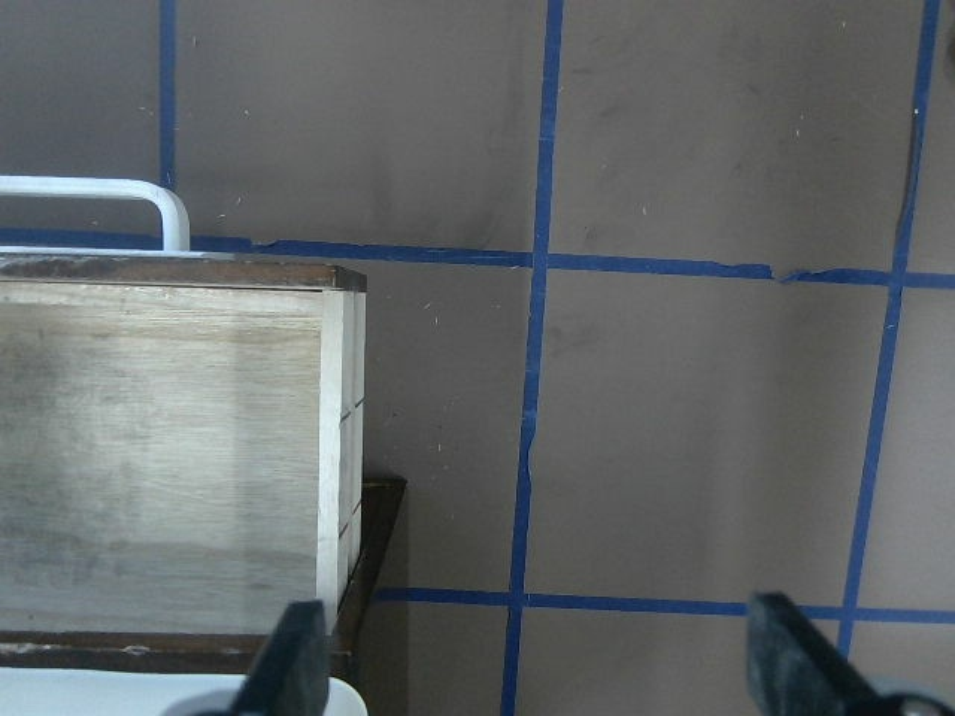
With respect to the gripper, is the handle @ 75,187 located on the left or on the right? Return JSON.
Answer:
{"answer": "left"}
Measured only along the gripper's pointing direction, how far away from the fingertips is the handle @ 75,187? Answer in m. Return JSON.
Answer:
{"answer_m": 0.150}
